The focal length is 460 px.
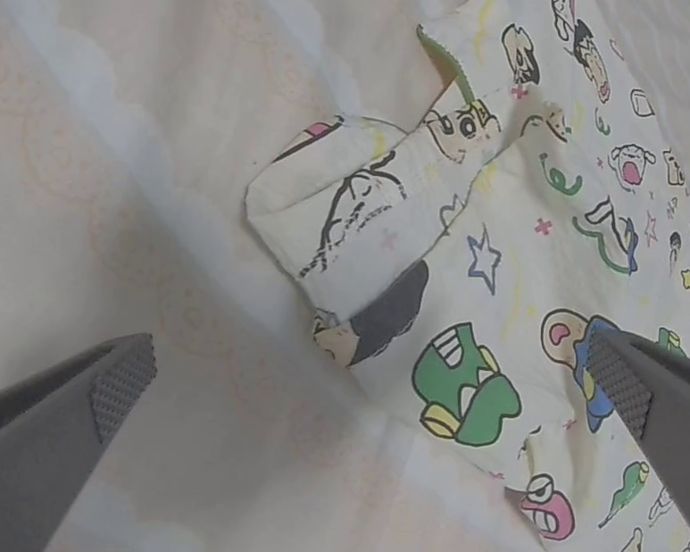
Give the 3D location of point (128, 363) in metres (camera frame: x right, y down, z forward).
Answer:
(-0.046, 0.021, 0.098)

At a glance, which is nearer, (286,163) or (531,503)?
(286,163)

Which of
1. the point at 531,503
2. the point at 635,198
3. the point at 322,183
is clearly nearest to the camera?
the point at 322,183

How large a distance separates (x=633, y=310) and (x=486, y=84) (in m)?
0.201

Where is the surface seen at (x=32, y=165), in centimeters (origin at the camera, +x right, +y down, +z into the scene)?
(-8.1, -2.3, 10.6)

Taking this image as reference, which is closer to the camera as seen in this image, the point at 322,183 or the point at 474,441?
the point at 322,183

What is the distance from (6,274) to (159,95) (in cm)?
6.5

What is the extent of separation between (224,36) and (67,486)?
0.129 meters

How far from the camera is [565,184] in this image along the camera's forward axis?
0.176 meters

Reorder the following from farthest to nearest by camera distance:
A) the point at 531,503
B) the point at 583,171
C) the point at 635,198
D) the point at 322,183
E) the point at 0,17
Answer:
the point at 635,198 > the point at 531,503 > the point at 583,171 > the point at 322,183 > the point at 0,17

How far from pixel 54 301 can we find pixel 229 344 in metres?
0.050

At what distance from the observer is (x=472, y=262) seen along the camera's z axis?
0.575 ft

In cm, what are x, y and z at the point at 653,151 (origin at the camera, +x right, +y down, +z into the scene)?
(24.8, -8.4, 31.8)

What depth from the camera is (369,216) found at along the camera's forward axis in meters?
0.144

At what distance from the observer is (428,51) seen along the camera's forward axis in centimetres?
18.9

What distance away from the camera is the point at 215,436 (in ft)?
0.452

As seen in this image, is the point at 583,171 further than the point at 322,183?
Yes

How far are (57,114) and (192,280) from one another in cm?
5.9

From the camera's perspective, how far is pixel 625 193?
0.292m

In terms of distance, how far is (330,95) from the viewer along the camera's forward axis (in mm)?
159

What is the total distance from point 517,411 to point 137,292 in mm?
146

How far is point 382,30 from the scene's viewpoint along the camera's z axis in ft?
0.570

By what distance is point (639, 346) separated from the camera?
83 mm
